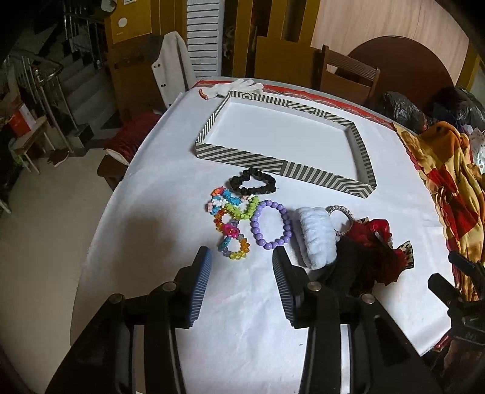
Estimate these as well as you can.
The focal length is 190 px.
Prompt: If this photo were printed mirror-reversed across a two-page spread, which page would the striped tray at x=362, y=188 be on, left or right?
1. left
2. right
Response: 1

Prompt: If a function returns true when its first argument is farther from the camera, does `check(the black scrunchie, the white glove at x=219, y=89)` return true?
1. yes
2. no
Response: 2

Prompt: If the photo is rotated 90 degrees clockwise, which ends up farther right: the white glove or the black scrunchie?
1. the black scrunchie
2. the white glove
Response: 2

